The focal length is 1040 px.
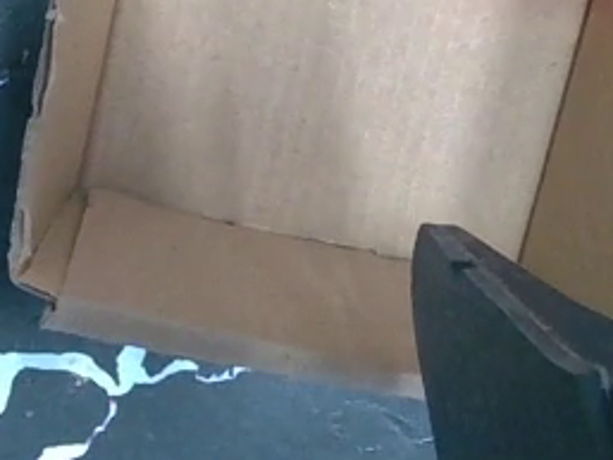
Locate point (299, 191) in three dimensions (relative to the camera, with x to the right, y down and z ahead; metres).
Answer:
(-0.002, -0.008, 0.202)

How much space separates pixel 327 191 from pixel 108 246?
0.05 meters

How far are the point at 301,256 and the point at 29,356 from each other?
0.192 feet

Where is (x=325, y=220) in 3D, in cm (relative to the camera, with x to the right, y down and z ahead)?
(0.3, -0.2, 20.5)

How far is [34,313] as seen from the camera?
20.2cm

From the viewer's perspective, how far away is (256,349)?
0.514 feet

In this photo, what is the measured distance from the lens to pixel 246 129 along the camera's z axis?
0.645 ft

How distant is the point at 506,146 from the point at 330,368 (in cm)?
7.0

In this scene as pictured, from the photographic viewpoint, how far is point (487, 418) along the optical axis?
116mm

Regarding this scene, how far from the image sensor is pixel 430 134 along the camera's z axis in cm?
20.3

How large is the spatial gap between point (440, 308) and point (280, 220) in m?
0.07

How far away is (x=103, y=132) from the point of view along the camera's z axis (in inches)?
7.57

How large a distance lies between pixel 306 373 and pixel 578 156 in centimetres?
7.4

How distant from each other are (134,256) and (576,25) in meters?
0.10

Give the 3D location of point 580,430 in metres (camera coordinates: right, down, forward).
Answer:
(0.022, 0.016, 0.089)

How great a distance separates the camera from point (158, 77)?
0.626ft

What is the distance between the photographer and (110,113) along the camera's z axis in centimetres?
19.1

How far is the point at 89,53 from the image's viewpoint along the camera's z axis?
0.18 metres
